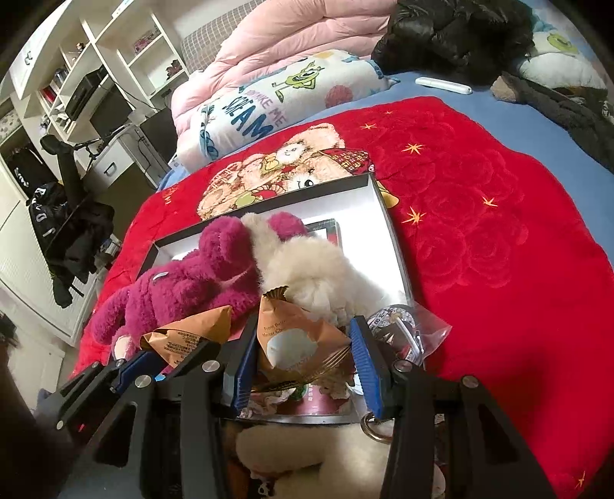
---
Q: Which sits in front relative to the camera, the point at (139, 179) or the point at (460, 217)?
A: the point at (460, 217)
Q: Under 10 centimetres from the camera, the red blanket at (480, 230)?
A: no
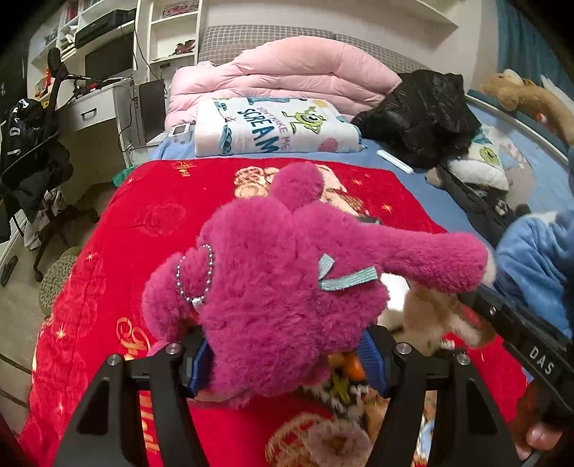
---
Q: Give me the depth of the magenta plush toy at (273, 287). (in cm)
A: 7.7 centimetres
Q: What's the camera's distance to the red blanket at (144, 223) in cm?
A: 36.8 centimetres
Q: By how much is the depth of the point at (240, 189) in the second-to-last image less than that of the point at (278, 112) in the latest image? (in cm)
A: 33.1 centimetres
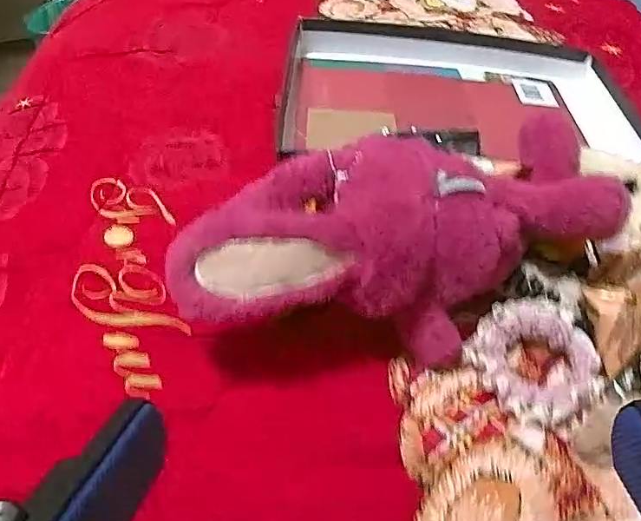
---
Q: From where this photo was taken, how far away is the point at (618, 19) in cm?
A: 60.9 centimetres
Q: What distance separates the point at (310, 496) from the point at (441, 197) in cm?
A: 15.2 centimetres
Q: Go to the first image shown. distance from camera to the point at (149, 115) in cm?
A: 87.3 centimetres
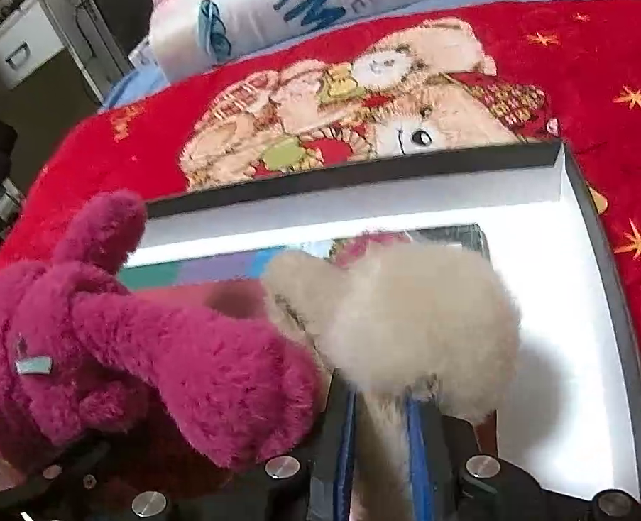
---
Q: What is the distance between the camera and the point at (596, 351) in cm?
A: 13.6 centimetres
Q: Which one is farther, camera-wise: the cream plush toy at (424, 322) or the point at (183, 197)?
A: the point at (183, 197)
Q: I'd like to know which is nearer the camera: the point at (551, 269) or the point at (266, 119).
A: the point at (551, 269)
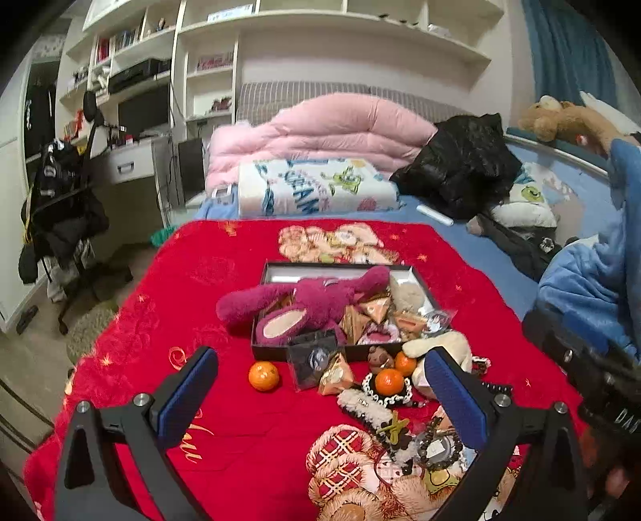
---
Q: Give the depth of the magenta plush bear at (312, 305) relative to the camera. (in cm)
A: 34.9 centimetres
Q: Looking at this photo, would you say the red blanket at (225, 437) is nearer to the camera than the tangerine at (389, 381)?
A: yes
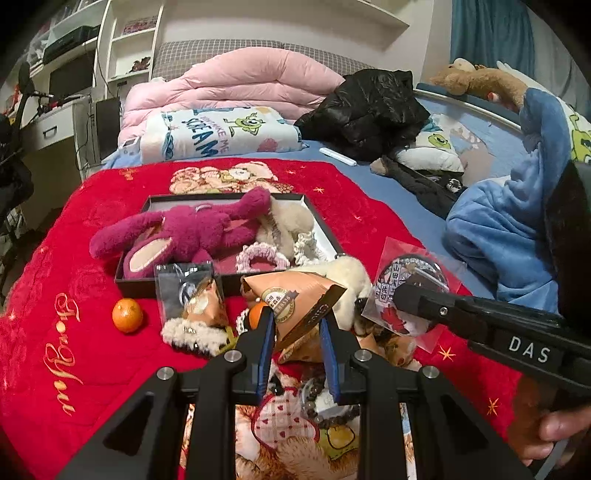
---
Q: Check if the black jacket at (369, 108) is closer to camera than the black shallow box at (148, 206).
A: no
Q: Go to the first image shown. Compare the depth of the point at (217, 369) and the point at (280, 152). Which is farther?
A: the point at (280, 152)
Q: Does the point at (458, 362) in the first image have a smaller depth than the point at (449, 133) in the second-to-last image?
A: yes
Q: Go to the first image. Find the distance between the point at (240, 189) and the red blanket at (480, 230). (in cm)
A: 33.9 centimetres
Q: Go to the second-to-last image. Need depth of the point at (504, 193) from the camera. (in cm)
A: 80.0 centimetres
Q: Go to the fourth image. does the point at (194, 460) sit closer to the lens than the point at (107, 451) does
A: no
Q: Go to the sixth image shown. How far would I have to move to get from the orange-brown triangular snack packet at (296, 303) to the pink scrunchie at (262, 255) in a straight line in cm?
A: 21.1 centimetres
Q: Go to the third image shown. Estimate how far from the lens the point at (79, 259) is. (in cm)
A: 31.7 centimetres
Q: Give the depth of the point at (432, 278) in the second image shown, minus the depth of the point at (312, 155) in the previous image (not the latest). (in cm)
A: -96.6 centimetres
